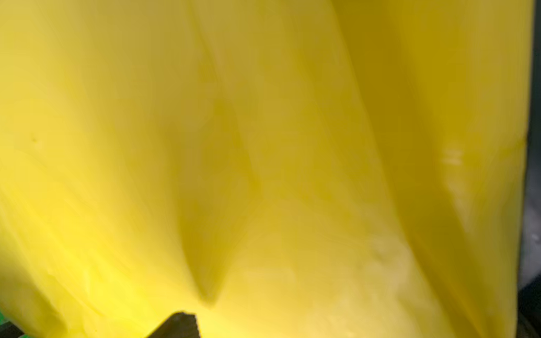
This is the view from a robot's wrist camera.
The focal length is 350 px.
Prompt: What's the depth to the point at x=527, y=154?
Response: Around 6.3cm

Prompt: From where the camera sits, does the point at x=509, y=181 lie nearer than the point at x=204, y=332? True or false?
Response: True

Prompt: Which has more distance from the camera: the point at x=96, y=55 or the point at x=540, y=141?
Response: The point at x=96, y=55

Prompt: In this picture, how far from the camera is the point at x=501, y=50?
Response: Around 5.8cm

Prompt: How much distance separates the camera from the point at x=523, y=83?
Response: Around 5.8cm

